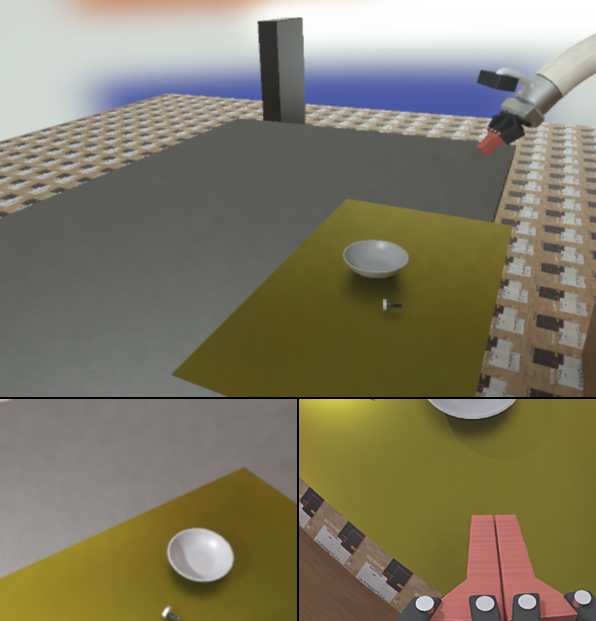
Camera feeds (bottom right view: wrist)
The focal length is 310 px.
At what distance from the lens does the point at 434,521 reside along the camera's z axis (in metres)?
0.341

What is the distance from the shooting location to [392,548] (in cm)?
34.0

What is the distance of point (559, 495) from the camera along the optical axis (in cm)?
33.6

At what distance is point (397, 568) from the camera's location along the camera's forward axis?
3.657ft

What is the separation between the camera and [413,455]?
1.155 ft

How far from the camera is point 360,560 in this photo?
1126 millimetres

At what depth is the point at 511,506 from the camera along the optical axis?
33.8 centimetres
